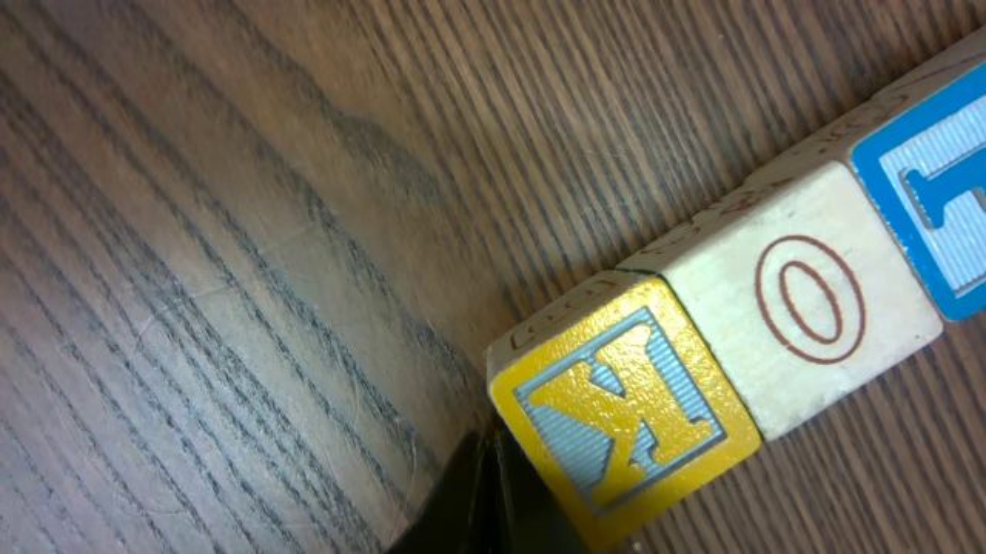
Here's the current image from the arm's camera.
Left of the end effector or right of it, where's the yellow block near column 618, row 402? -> right
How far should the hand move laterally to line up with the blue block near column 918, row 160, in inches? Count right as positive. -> 2.6
